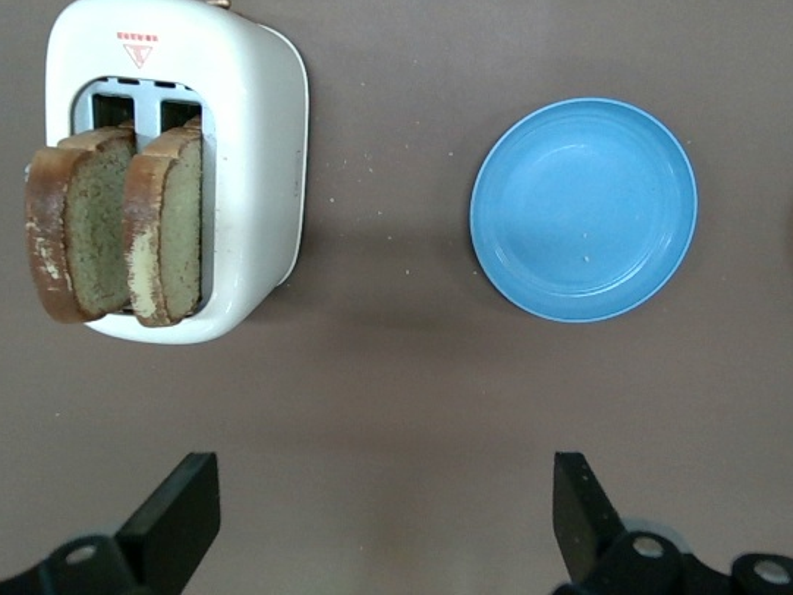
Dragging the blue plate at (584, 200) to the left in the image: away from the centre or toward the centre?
toward the centre
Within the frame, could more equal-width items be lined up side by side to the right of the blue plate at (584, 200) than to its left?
no
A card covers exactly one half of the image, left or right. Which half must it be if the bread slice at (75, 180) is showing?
right
